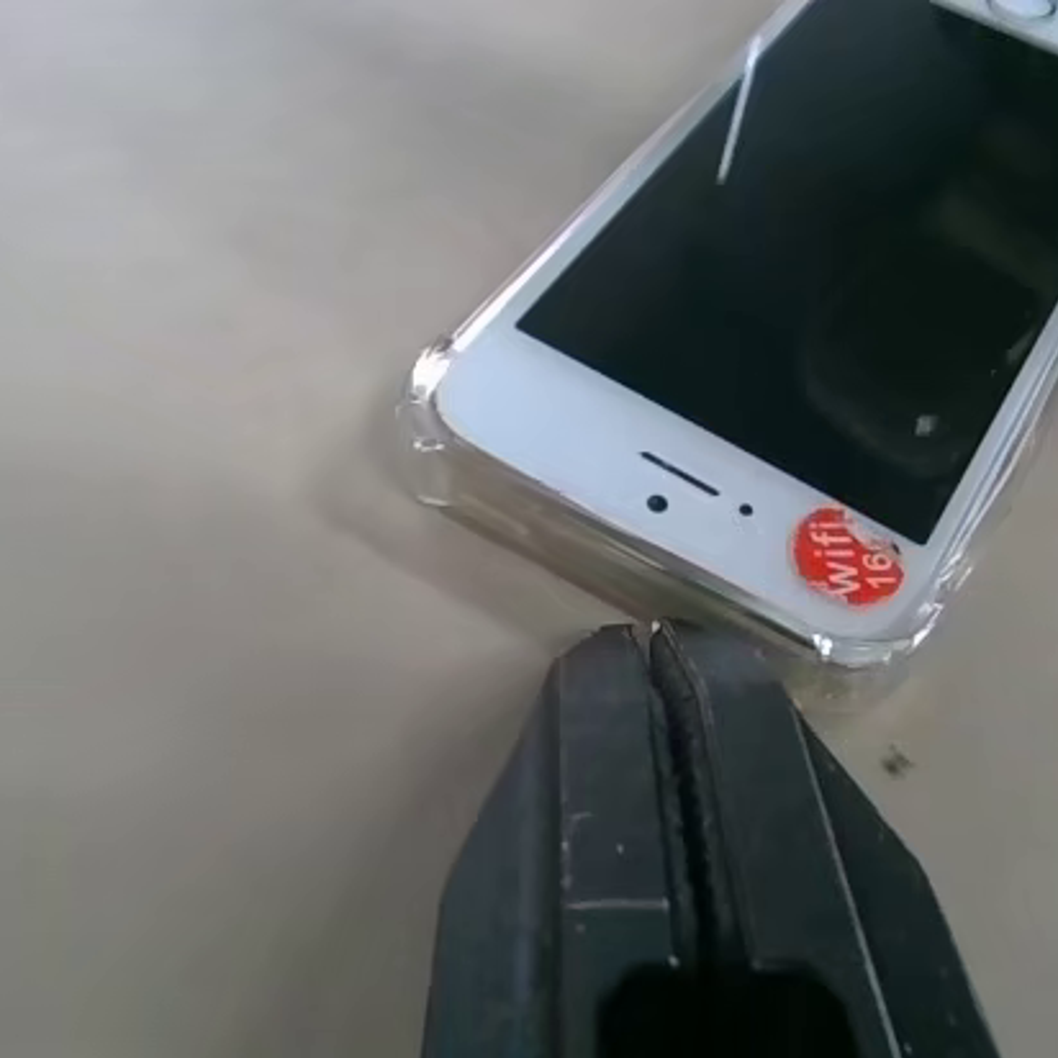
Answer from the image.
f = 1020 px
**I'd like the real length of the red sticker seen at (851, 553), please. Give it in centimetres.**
Around 1.2cm long.

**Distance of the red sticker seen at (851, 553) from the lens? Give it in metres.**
Depth: 0.106m.

